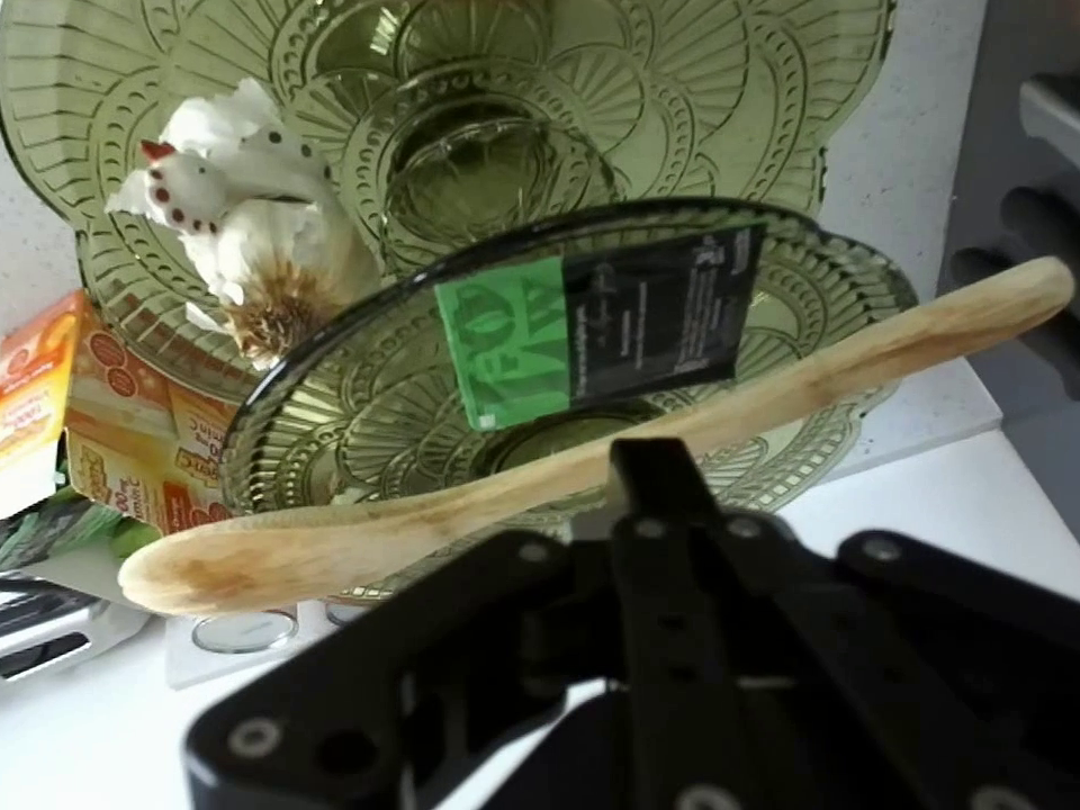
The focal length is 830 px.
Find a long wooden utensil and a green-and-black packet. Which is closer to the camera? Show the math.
Long wooden utensil: pixel (545, 482), depth: about 24.1 cm
Green-and-black packet: pixel (600, 327), depth: about 20.2 cm
Compare the depths: 20.2 < 24.1
Closer to the camera: green-and-black packet
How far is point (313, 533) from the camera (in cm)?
24.1
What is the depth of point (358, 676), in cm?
9.5
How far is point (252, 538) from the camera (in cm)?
24.2
